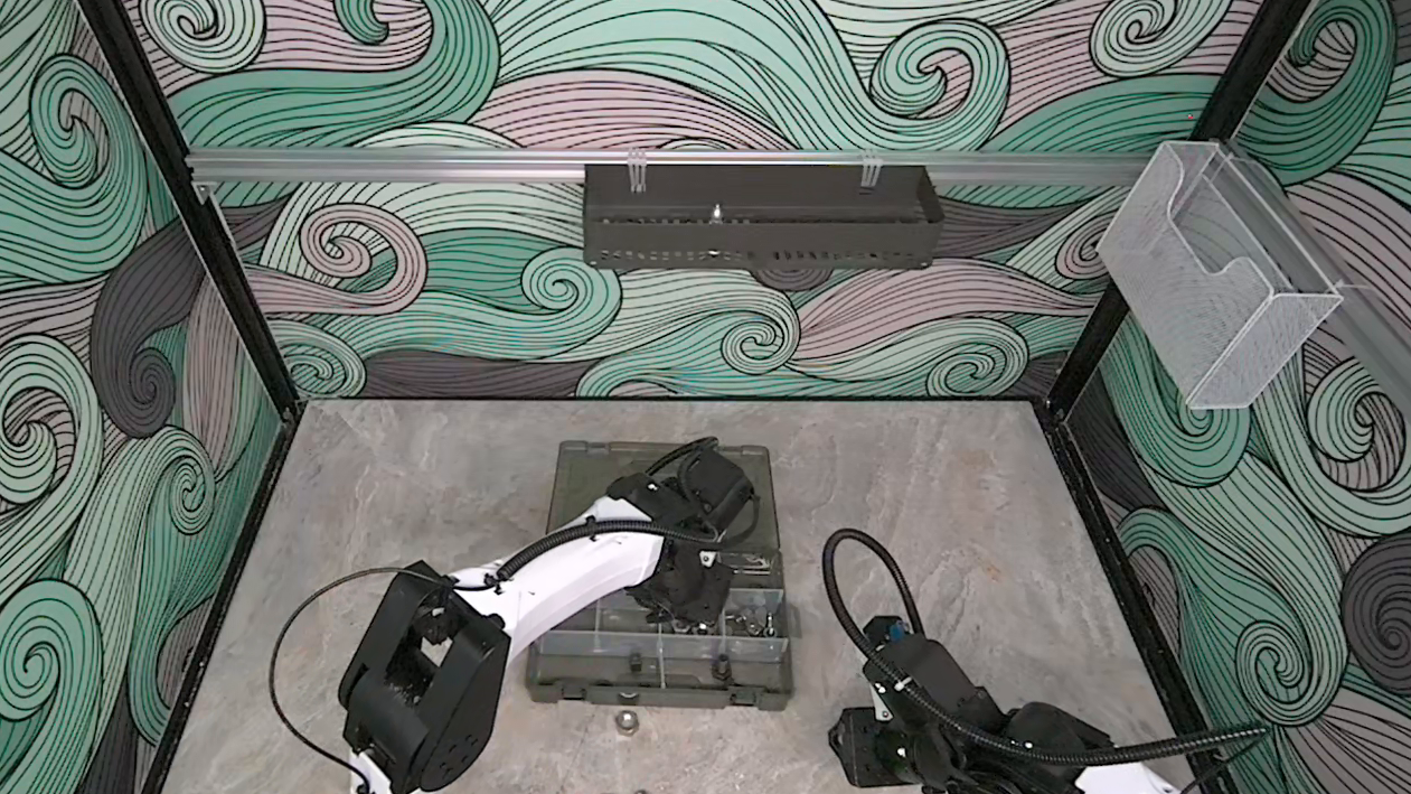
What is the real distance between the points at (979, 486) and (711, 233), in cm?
54.0
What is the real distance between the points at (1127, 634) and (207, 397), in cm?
119.9
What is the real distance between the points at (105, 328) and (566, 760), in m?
0.67
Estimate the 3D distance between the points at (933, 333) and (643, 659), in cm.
64.3
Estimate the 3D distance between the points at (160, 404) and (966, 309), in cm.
106.2
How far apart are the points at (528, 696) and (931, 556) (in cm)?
54.6
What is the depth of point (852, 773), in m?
0.71
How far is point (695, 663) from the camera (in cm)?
95.3
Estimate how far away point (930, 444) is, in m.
1.19
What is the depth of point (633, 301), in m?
1.14
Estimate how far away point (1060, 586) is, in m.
1.03
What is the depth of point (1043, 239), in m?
1.07
